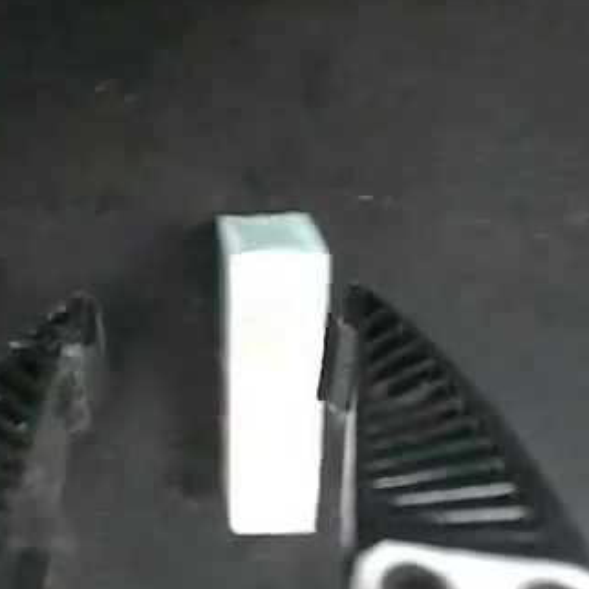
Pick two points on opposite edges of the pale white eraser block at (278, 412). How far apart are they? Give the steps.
Real size ≈ 6.4 cm
Edges: (272, 215), (282, 535)
Apparent size = √((282 − 272)² + (535 − 215)²) = 320 px
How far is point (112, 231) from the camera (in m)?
0.151
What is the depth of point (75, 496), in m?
0.175
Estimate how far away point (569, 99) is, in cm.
14.8
